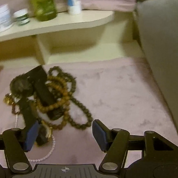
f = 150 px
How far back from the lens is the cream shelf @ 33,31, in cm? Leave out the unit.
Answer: 27.5
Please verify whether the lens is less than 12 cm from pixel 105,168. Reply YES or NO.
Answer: YES
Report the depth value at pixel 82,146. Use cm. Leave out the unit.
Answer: 19.9
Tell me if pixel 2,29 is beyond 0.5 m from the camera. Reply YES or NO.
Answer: NO
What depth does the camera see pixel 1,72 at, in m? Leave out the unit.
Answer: 0.339
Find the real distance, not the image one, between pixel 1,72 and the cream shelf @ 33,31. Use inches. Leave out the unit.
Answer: 5.9
